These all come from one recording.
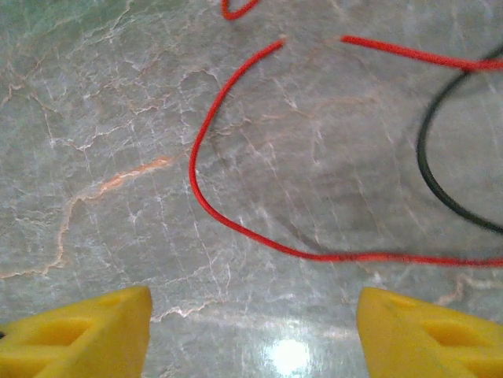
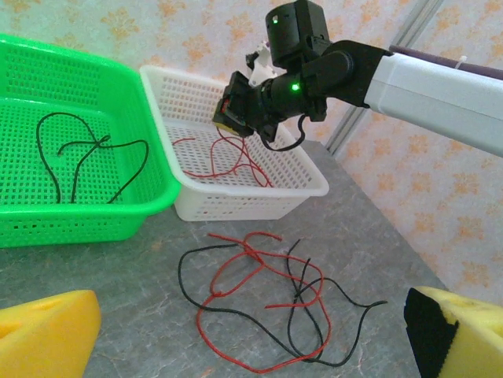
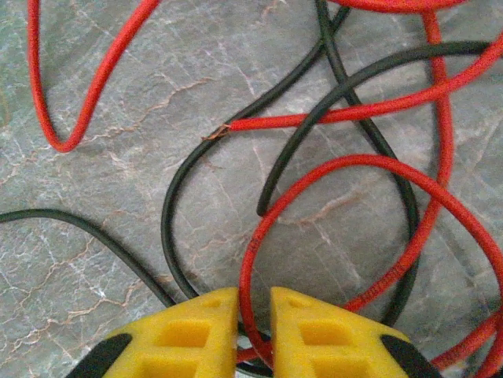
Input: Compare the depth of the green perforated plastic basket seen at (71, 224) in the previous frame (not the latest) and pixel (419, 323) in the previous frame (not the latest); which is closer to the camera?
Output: pixel (419, 323) in the previous frame (not the latest)
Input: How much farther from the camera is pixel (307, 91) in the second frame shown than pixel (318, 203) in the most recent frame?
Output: 25.7 cm
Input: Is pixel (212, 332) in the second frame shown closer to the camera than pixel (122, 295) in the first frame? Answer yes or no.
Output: no
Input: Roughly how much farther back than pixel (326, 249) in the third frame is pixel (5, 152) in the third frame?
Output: 2.1 cm
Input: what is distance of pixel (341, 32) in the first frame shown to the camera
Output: 14.4 cm
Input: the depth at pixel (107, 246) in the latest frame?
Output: 10.5 cm
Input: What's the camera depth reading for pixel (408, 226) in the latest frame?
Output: 9.0 cm
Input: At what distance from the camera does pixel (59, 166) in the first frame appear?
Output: 19.8 cm
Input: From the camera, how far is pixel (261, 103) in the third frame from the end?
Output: 15.6 cm
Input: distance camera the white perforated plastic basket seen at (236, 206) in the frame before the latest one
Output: 45.5 cm
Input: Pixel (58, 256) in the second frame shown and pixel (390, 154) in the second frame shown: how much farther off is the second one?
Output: 45.1 cm
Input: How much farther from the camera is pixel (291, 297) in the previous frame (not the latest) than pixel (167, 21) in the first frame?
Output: 27.1 cm
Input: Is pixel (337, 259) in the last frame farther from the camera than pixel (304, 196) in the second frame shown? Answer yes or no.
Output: no
